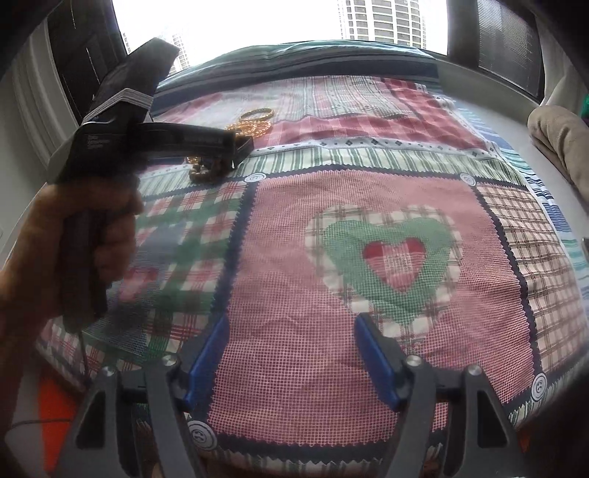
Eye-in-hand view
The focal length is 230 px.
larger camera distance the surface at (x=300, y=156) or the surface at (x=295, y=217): the surface at (x=300, y=156)
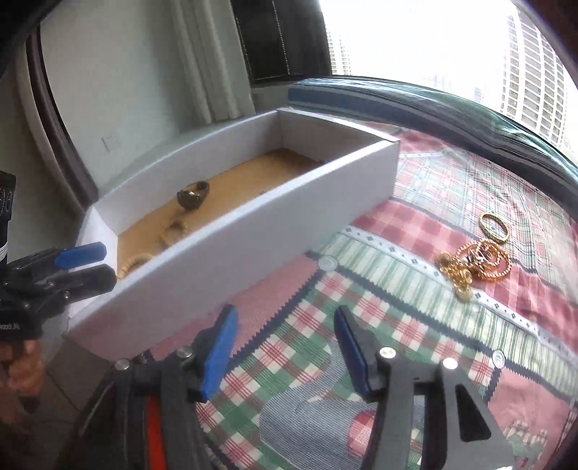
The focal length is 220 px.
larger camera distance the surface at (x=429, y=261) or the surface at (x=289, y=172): the surface at (x=289, y=172)
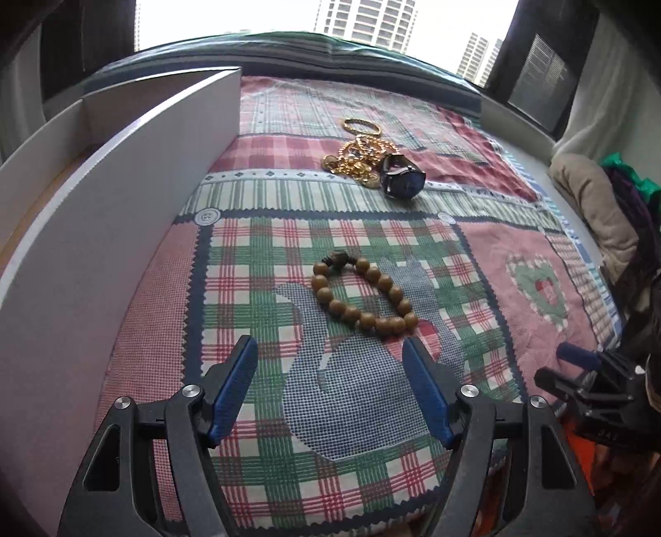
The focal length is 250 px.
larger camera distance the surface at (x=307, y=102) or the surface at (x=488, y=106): the surface at (x=488, y=106)
